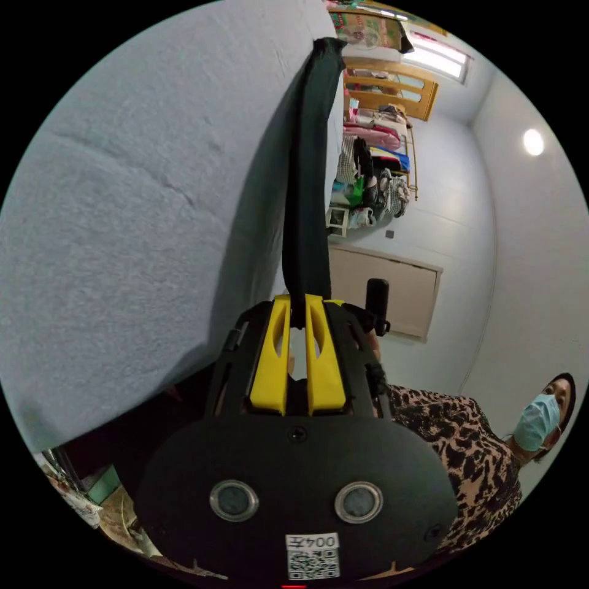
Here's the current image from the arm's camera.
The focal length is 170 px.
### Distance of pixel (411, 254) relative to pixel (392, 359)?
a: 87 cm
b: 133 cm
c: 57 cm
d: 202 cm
d

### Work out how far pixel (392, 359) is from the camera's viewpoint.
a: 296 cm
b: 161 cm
a

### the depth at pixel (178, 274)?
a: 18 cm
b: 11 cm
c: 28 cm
a

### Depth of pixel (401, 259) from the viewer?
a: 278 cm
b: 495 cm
a

